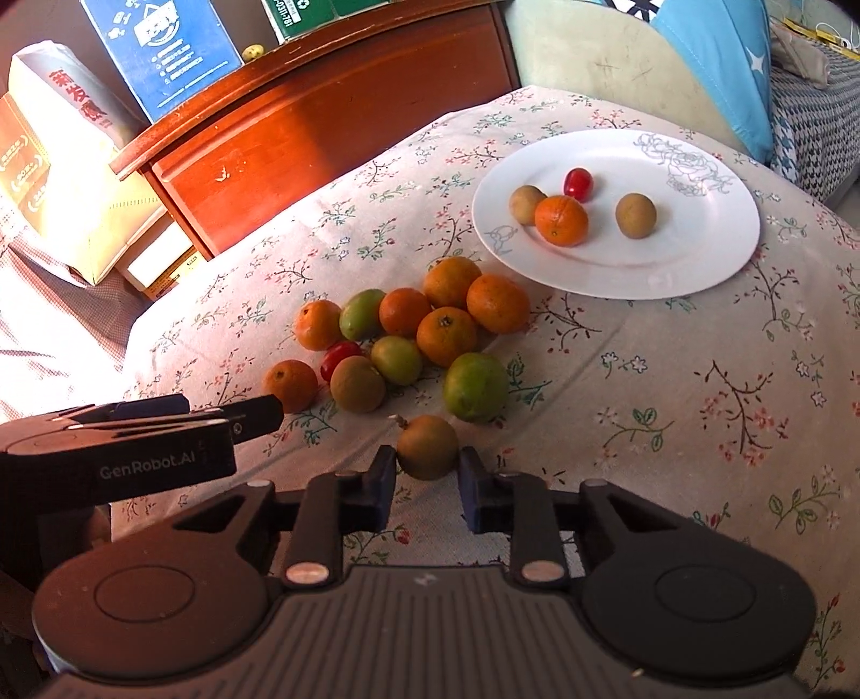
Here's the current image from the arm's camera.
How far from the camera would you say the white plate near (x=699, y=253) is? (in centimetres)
Roughly 18.8 centimetres from the viewpoint.
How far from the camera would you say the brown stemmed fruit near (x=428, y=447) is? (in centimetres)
Roughly 13.8 centimetres from the viewpoint.
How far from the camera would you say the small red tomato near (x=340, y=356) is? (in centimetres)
Roughly 22.0 centimetres from the viewpoint.
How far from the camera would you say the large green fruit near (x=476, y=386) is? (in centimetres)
Roughly 17.3 centimetres from the viewpoint.
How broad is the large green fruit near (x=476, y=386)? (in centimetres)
Something like 3.0 centimetres.
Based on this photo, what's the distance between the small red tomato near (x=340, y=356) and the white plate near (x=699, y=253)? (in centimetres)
About 21.9 centimetres, straight-line.
